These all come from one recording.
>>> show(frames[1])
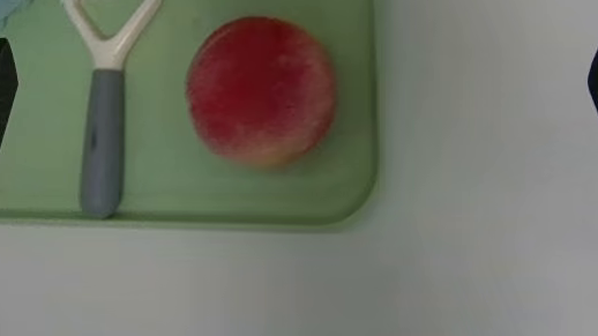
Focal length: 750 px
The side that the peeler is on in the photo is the left.
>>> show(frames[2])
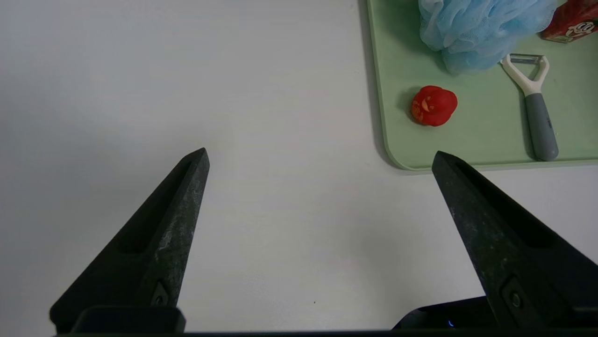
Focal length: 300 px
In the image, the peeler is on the right.
